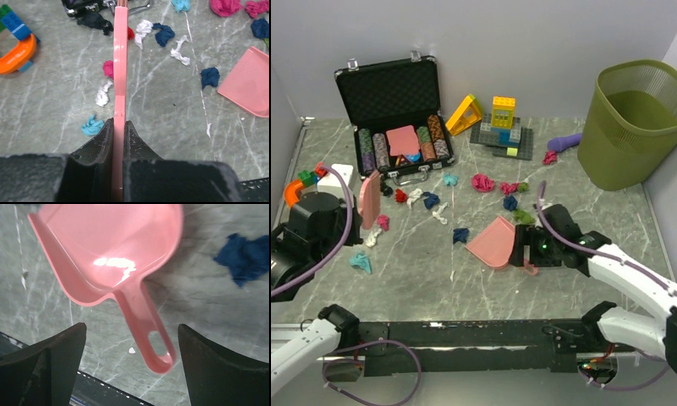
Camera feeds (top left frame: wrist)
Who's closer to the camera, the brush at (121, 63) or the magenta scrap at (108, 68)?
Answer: brush
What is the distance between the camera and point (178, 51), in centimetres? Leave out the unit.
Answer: 43.5
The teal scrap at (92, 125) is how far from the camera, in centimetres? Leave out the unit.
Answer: 37.7
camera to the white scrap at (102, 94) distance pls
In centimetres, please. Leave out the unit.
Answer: 40.9
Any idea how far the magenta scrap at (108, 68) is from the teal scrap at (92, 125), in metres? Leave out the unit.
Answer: 0.130
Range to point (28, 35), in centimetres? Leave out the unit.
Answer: 37.8
